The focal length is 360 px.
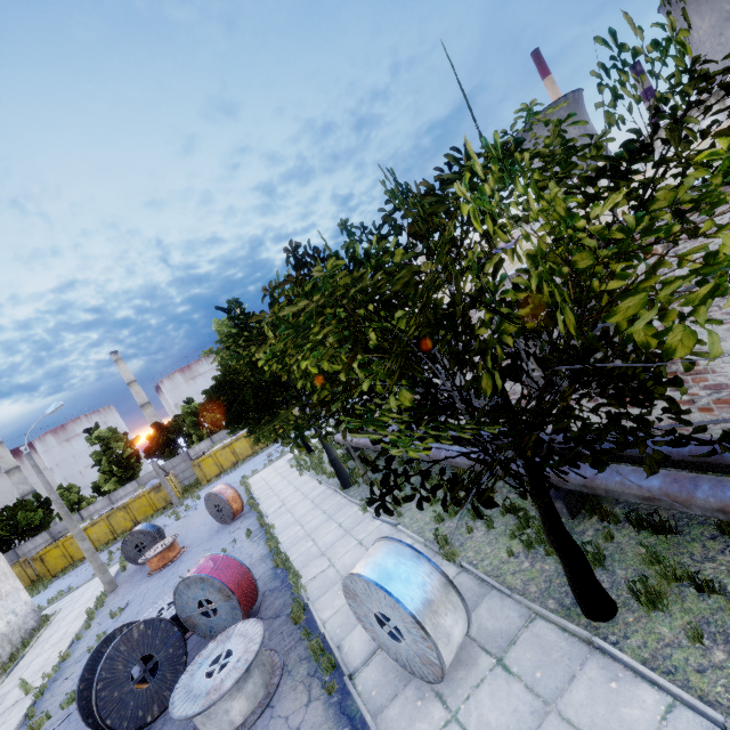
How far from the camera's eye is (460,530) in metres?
9.20

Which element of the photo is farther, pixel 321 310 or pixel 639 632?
pixel 639 632

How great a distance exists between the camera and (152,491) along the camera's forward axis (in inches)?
1385

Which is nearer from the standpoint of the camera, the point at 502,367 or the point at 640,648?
the point at 502,367

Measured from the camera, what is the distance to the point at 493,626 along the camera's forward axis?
626 centimetres

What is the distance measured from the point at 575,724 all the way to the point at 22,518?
170ft

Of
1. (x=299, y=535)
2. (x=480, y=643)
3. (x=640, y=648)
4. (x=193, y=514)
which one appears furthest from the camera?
(x=193, y=514)

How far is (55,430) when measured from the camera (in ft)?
205

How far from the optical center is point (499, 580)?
7.16 meters

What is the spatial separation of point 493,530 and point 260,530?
1155 centimetres

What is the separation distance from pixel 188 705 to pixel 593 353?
30.8 ft

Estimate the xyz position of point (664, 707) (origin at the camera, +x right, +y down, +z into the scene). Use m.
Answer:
(3.48, 3.98, 4.24)

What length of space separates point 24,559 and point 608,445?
48839mm

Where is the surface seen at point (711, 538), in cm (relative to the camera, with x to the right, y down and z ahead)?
(549, 276, 579)

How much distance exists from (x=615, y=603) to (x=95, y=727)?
11.1 meters

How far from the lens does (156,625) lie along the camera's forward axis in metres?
9.11

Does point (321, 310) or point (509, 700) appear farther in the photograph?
point (509, 700)

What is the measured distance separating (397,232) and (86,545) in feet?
76.6

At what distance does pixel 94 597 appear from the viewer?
66.6ft

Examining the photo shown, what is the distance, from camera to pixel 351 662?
7.12 meters

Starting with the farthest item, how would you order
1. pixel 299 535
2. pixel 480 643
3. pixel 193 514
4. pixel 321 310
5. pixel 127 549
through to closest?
pixel 193 514 > pixel 127 549 > pixel 299 535 > pixel 480 643 > pixel 321 310

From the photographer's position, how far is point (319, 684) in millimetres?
7020

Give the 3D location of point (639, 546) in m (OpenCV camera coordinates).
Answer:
(4.73, 3.13, 6.29)
